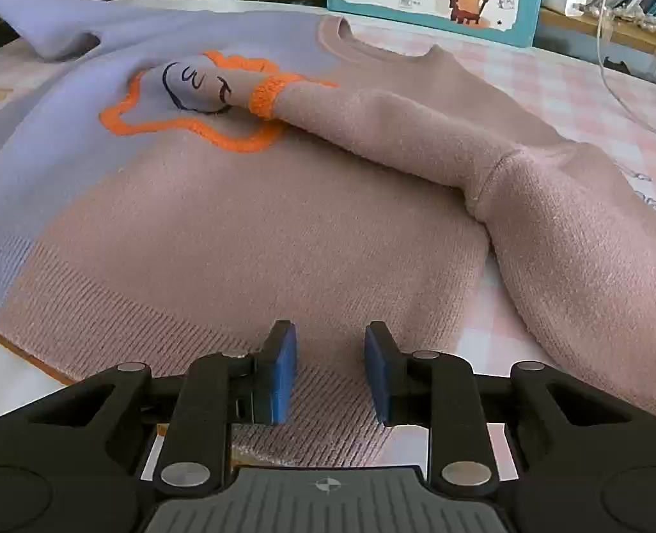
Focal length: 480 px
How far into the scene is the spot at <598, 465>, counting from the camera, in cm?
5.6 centimetres

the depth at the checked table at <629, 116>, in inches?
13.1 inches

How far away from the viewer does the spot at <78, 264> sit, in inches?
7.3 inches

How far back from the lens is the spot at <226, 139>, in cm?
25.9 centimetres

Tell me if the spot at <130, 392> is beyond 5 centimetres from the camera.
Yes

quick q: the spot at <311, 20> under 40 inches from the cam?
Yes

